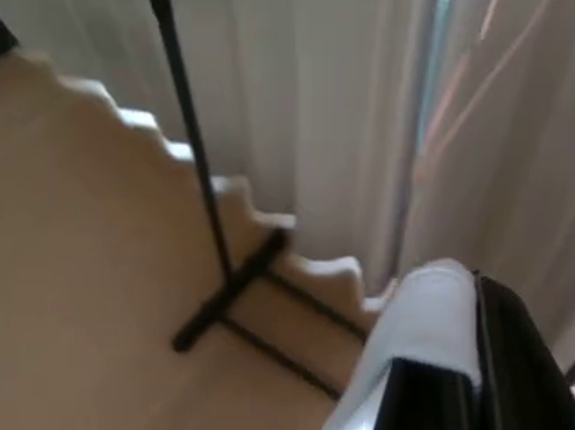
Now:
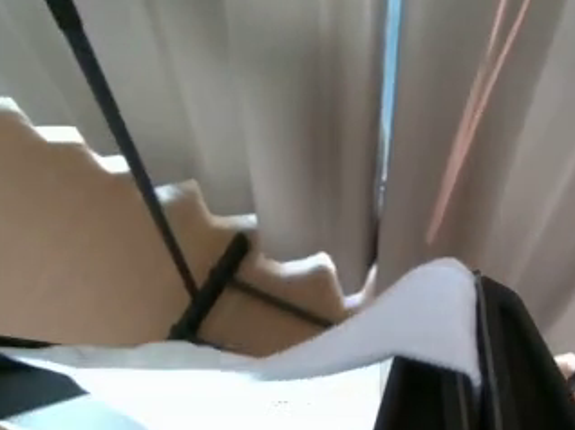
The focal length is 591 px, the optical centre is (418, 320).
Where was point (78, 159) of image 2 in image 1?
[150, 143]
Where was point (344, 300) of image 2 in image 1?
[364, 302]
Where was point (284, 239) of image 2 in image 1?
[317, 239]
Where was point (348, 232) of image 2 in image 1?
[375, 238]
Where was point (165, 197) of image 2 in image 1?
[218, 188]
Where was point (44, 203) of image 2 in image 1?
[110, 179]
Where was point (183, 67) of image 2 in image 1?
[252, 68]
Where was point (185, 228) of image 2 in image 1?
[230, 218]
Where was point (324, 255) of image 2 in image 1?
[352, 259]
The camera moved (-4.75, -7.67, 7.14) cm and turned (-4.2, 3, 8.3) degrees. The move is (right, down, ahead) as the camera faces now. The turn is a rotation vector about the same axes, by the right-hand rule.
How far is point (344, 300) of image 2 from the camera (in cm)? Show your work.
Same point in image 1: (364, 302)
Lens distortion: small
With the camera's turn undone = (364, 302) rotated by (4.2, -3, -8.3) degrees = (327, 269)
Parallax in y = 269 − 300 = -31 px
Pixels from centre = 269 − 320 = -51 px
Depth = (focal length × move down − pixels from centre × move ahead) / parallax = (591 × (-7.67) − (-51) × 7.14) / (-31) = (-4532.97 − (-364.14)) / (-31) = -4168.83 / (-31) = 134.5 cm
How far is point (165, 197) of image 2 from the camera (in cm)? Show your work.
Same point in image 1: (218, 188)
Lens distortion: small
With the camera's turn undone = (218, 188) rotated by (4.2, -3, -8.3) degrees = (158, 173)
Parallax in y = 173 − 197 = -24 px
Pixels from centre = 173 − 320 = -147 px
Depth = (focal length × move down − pixels from centre × move ahead) / parallax = (591 × (-7.67) − (-147) × 7.14) / (-24) = (-4532.97 − (-1049.58)) / (-24) = -3483.39 / (-24) = 145.1 cm
